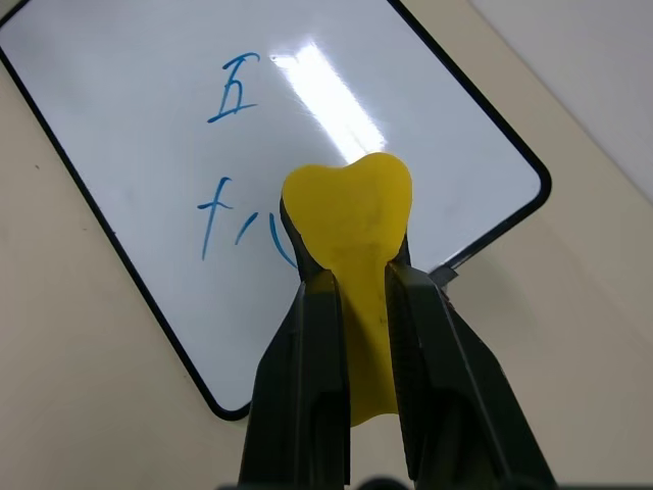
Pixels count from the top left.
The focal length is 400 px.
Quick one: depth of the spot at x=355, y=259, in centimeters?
10.1 centimeters
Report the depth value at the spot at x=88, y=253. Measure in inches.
9.0 inches
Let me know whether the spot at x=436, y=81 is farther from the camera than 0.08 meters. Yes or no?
Yes
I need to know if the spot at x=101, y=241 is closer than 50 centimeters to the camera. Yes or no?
Yes
